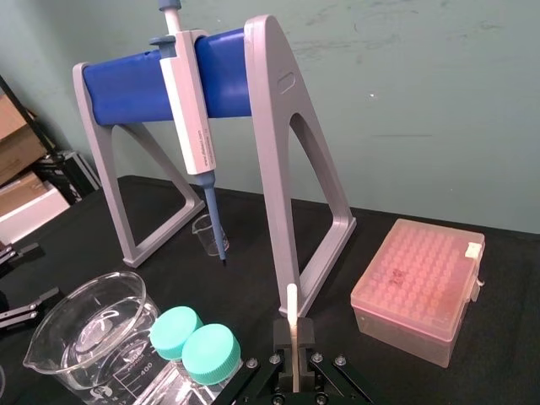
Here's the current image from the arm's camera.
estimated depth of the pink tip box at x=422, y=288 (inches): 11.0
nearer the camera, pixel x=242, y=84 or pixel x=369, y=45: pixel x=242, y=84
pixel x=116, y=254 depth (inches): 21.7
straight-line distance the pink tip box at x=422, y=288 to pixel x=116, y=254 (inches): 18.6
pixel x=248, y=295 compared to pixel x=362, y=89, nearer: pixel x=248, y=295
measured depth of pixel x=417, y=50 (inches): 22.2
lens-to-pixel x=321, y=296 distance (inches): 14.5
line length pixel x=242, y=84 to pixel x=417, y=50 (inches): 16.7
